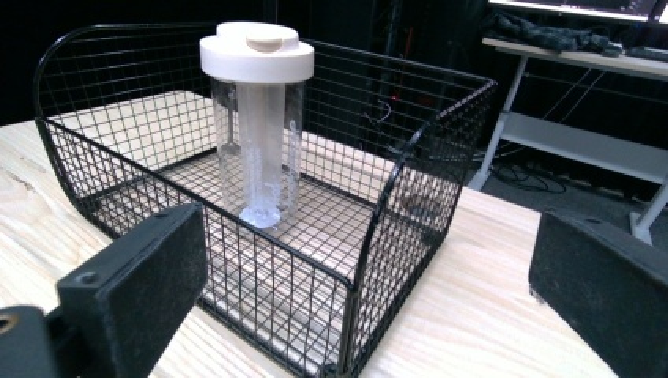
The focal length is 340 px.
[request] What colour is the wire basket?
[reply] The wire basket is black.
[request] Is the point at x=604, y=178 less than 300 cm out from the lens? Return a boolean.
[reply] true
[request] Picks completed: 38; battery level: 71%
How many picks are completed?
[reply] 38 picks
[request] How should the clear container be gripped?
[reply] Grip it gently but firmly around its clear body and keep it upright, rather than lifting it by the lid.
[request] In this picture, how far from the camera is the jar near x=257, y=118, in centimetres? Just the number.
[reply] 25.6
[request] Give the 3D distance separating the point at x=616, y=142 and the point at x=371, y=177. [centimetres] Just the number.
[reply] 171.2
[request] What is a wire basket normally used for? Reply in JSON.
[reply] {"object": "wire basket", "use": "holding and organising items"}
